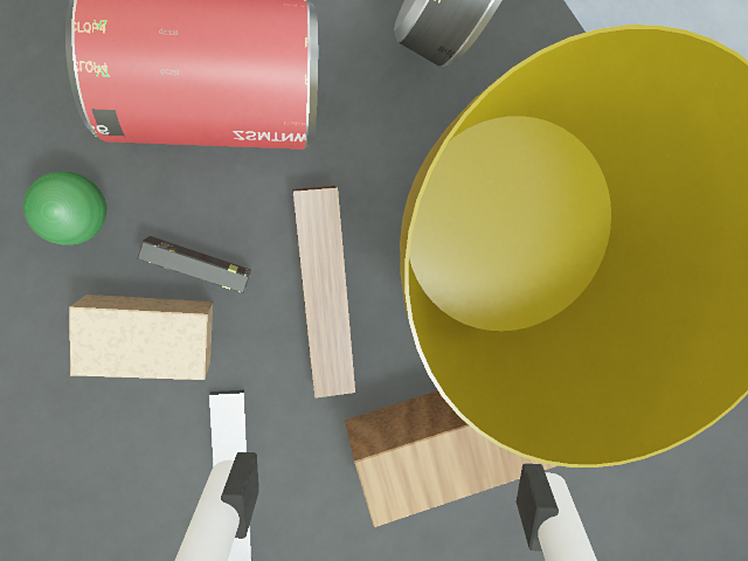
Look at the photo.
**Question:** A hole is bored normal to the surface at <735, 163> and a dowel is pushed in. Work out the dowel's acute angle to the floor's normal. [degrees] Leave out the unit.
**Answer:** 79

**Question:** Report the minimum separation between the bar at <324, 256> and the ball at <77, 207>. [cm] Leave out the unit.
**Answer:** 10

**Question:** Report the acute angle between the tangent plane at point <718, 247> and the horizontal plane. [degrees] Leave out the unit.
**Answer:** 78

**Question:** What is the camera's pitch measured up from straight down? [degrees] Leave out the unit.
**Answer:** 16

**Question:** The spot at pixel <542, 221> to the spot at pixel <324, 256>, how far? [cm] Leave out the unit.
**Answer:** 14

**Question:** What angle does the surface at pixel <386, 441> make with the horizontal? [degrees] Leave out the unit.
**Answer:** 90

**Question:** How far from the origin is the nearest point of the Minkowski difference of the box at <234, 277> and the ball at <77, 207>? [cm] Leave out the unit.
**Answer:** 2

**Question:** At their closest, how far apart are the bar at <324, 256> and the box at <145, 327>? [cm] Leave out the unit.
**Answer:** 6

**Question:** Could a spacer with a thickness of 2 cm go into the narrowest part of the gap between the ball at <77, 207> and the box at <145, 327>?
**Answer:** yes

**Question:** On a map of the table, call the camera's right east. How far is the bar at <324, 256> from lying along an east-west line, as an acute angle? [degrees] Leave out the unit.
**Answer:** 86

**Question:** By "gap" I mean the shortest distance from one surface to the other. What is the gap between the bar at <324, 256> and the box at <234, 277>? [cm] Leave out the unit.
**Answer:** 3

